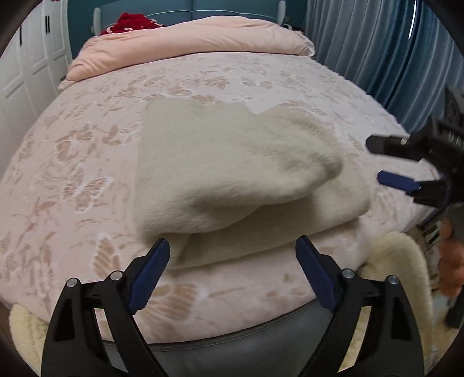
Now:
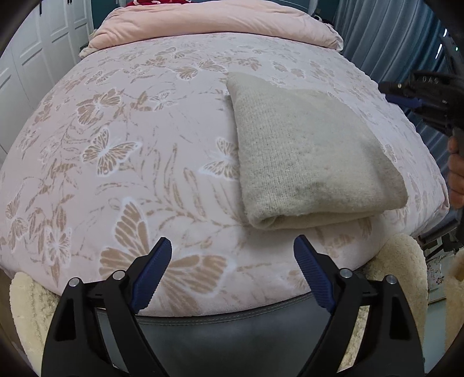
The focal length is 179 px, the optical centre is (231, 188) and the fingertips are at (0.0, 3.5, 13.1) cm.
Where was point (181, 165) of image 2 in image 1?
[149, 199]
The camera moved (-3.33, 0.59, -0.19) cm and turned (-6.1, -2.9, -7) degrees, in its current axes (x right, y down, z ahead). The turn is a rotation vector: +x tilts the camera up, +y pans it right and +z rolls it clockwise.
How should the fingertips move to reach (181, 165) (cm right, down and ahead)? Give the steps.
Same point in image 1: (149, 199)
Lens distortion: too large to triangulate
Depth by eye ≈ 23.0 cm
Right of the camera ≈ -6.6 cm
Down from the camera ≈ -3.0 cm
Offset = (right, down, depth) − fingertips = (-6.6, -3.0, 23.0) − (0.0, 3.5, 13.1) = (-6.6, -6.5, 9.9) cm
Would closing now pinch that exact spot? no
